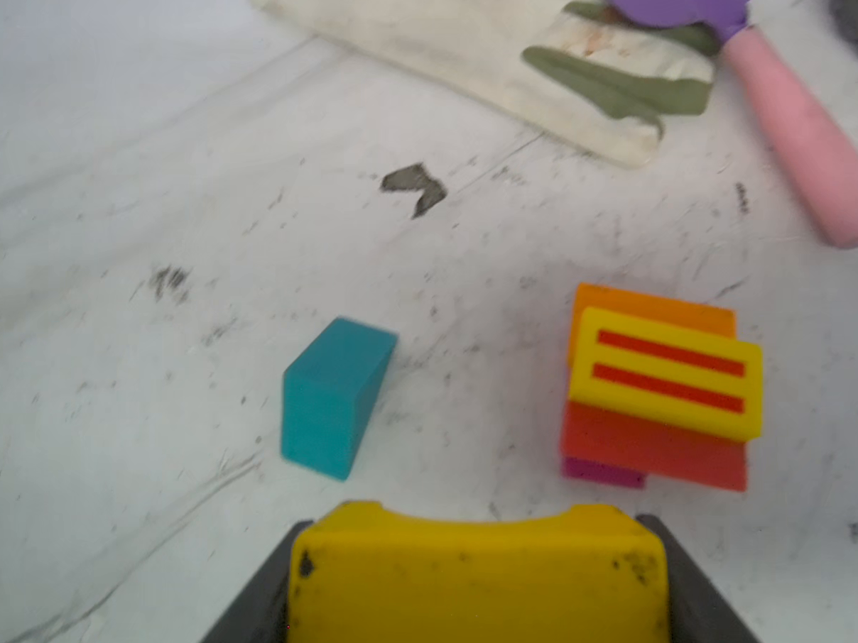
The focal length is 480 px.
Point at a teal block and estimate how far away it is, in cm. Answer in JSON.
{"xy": [331, 384], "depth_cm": 17.5}
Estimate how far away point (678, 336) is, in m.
0.159
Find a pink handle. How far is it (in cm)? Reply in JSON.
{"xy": [856, 213], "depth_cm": 19.4}
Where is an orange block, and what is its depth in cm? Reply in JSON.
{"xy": [610, 437], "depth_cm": 16.1}
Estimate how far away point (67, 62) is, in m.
0.274
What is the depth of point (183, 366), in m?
0.209
